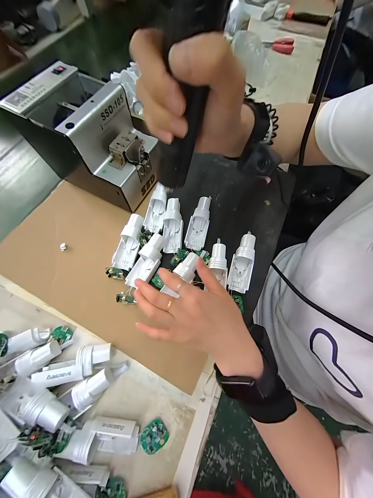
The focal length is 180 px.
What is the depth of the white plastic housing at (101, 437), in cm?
21.5
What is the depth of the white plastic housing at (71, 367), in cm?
24.5
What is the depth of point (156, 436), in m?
0.23
